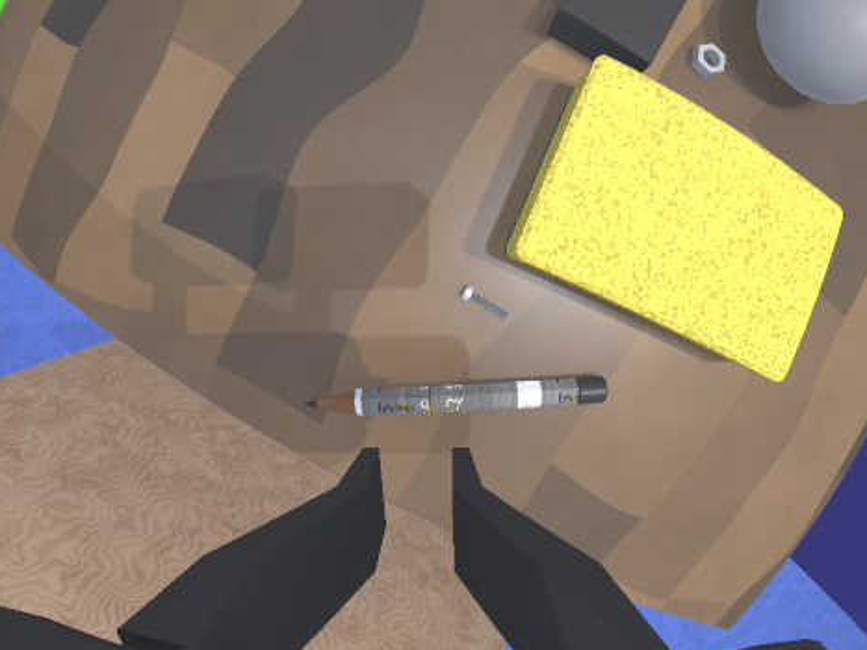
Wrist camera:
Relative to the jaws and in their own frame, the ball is 14.5 centimeters to the right, 13.8 centimeters up and 2.7 centimeters forward.
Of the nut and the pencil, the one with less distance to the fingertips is the pencil.
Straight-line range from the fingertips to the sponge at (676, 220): 11.3 centimeters.
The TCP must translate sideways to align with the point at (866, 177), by 21.6 centimeters to the right.
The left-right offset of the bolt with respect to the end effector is 2.0 centimeters to the right.
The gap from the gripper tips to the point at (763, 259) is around 13.6 centimeters.
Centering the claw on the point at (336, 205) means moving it 3.6 centimeters to the left and 7.4 centimeters up.
